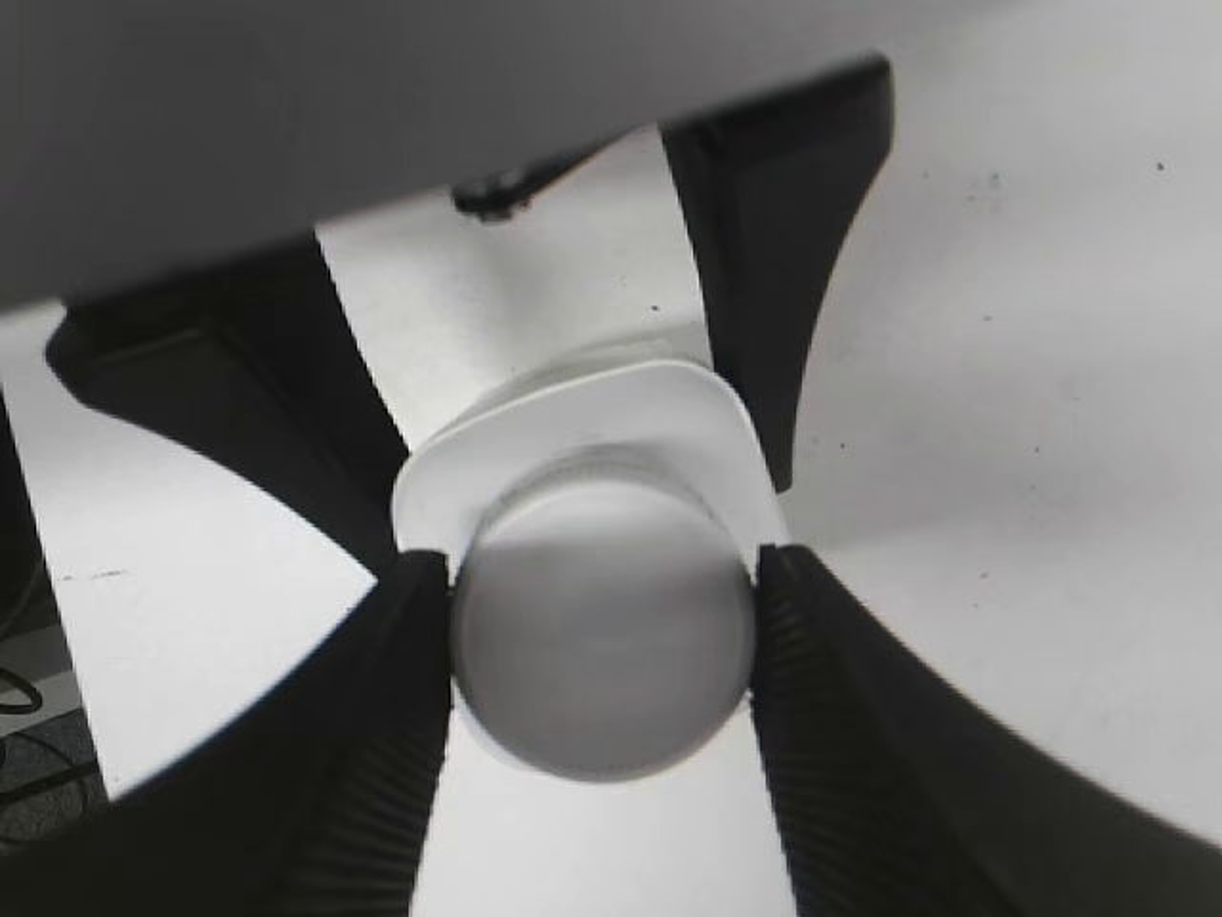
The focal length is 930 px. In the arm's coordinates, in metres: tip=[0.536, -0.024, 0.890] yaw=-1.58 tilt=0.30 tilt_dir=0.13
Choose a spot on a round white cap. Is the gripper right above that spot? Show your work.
Round white cap: pixel (602, 623)
Going straight down, the gripper lands at: (606, 620)
Gap right in the picture: about -0.001 m
Gap up in the picture: about 0.001 m
Picture right, in the arm's axes = (cos(yaw), sin(yaw)) = (cos(-1.58), sin(-1.58)) = (-0.009, -1.000)
Picture up, in the arm's axes = (-sin(yaw), cos(yaw)) = (1.000, -0.009)
Move = gap right * picture right + gap up * picture up = -0.001 * (-0.009, -1.000) + 0.001 * (1.000, -0.009) = (0.001, 0.001) m
Target = tip + move = (0.536, -0.024) + (0.001, 0.001) = (0.537, -0.023) m
Length of the move = sqrt(0.001^2 + 0.001^2) = 0.001 m
Lined up (within 0.02 m)? 0.001 < 0.02, so yes
